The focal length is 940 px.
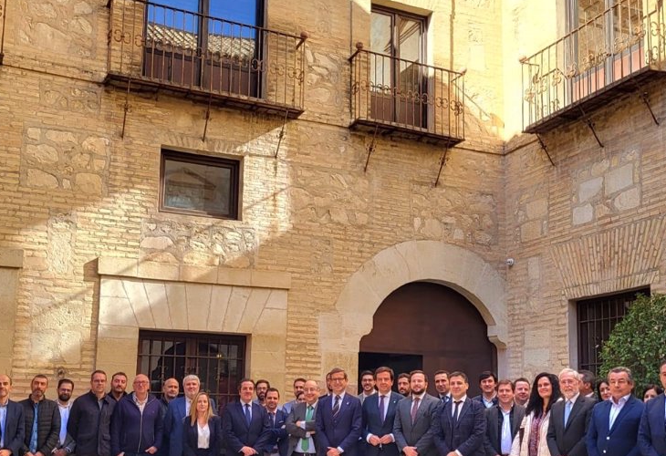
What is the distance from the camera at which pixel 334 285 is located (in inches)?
458

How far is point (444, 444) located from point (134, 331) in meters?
4.13

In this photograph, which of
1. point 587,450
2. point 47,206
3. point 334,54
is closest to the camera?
point 587,450

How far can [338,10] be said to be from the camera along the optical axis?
12.3 meters

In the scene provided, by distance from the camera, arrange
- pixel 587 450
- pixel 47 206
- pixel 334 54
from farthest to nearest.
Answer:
pixel 334 54
pixel 47 206
pixel 587 450

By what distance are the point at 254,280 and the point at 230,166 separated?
4.90 ft

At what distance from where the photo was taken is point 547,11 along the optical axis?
12.3 meters

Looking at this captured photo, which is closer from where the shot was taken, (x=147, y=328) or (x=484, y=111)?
(x=147, y=328)

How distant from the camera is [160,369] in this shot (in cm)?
1078

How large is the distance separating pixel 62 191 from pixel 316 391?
12.2ft

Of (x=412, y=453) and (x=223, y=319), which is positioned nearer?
(x=412, y=453)

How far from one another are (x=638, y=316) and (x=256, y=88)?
17.6 feet

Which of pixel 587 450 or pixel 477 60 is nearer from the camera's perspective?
pixel 587 450

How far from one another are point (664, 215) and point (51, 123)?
267 inches

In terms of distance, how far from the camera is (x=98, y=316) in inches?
406

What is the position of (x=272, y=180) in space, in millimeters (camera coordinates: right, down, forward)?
(-743, -585, 11530)

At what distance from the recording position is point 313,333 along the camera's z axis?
11424 mm

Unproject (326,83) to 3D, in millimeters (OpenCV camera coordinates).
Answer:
(-88, -1849, 12084)

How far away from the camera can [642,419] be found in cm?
646

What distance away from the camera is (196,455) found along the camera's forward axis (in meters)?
9.17

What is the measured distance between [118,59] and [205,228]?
7.19 feet

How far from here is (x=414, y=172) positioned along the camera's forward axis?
12.4 meters

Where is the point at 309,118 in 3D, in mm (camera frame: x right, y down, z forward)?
(-292, -1381, 11862)
